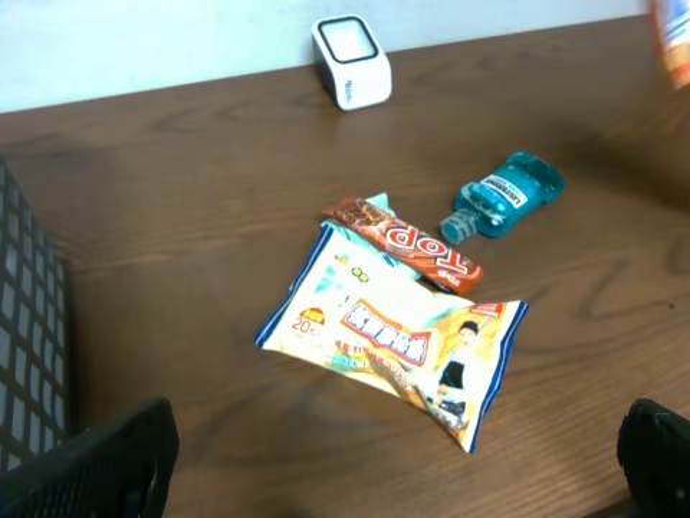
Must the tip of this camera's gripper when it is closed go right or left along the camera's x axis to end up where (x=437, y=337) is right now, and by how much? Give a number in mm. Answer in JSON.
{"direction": "right", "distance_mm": 74}

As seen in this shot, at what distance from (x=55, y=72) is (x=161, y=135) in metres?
0.18

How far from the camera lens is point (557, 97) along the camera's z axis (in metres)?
0.71

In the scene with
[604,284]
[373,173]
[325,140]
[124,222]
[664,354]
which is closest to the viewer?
[664,354]

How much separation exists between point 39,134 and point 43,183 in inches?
4.13

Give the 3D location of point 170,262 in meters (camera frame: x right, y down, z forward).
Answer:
(-0.185, 0.004, 0.522)

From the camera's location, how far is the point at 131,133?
2.186ft

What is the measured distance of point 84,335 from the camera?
46.7cm

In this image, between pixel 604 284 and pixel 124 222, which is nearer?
pixel 604 284

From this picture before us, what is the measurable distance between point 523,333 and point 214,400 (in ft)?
0.98

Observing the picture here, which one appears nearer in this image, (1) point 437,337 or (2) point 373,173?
(1) point 437,337

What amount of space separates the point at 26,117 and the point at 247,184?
0.35 meters

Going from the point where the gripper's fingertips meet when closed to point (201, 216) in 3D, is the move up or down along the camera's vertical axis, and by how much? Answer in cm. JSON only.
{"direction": "up", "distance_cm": 8.3}

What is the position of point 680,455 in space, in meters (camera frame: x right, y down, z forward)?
(0.054, 0.032, 0.070)

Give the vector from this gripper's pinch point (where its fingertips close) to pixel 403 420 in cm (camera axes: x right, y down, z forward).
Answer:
(4.2, 10.7, 30.9)

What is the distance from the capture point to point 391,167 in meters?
0.61

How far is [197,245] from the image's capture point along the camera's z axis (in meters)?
0.54

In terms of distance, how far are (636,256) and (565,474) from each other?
278 mm

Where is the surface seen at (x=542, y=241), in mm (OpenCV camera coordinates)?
(234, -21, 530)

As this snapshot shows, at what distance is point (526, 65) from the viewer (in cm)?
77.6

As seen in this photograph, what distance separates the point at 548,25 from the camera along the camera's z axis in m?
0.87

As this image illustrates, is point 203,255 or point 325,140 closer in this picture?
point 203,255

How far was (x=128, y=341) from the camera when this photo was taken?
462mm

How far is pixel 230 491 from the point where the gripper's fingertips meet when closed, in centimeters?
33.2

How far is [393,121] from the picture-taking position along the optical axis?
26.61 inches

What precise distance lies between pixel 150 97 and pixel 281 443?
562mm

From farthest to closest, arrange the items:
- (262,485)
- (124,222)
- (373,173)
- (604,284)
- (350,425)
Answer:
(373,173) > (124,222) > (604,284) > (350,425) > (262,485)
